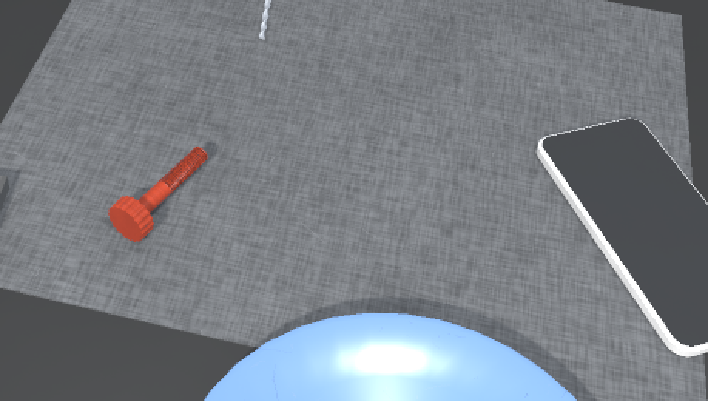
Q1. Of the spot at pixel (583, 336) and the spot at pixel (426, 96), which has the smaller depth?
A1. the spot at pixel (583, 336)

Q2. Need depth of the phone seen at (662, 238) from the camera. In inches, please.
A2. 22.8 in.

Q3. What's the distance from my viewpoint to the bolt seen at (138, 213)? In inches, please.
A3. That's 20.6 in.

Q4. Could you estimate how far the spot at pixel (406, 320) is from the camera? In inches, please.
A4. Close to 19.9 in.

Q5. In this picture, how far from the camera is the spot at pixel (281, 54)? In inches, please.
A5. That's 25.5 in.

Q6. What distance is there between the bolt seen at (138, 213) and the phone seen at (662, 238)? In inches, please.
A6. They're about 11.4 in apart.

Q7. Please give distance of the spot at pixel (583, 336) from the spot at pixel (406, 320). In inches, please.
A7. It comes to 3.9 in.

